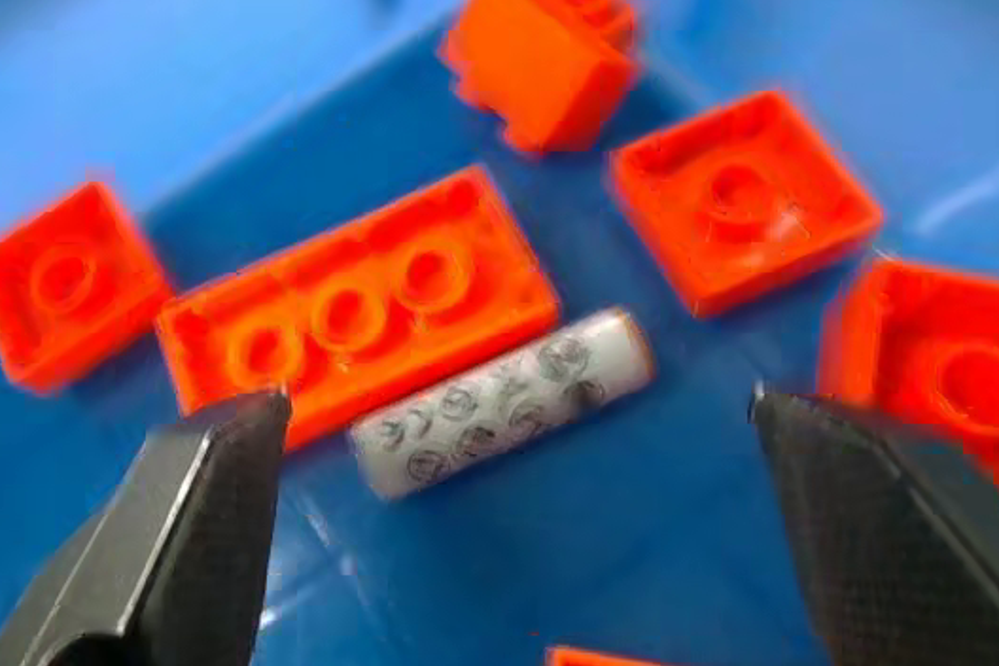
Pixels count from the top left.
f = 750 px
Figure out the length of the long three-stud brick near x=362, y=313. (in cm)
6.5 cm.
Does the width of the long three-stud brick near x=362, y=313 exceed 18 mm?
Yes.
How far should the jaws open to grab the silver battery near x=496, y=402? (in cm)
1.5 cm.
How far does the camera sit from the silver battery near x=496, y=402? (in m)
0.123 m.
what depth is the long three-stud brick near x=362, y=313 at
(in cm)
13.3 cm.
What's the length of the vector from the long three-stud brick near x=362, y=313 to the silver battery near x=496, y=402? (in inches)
1.1 in.
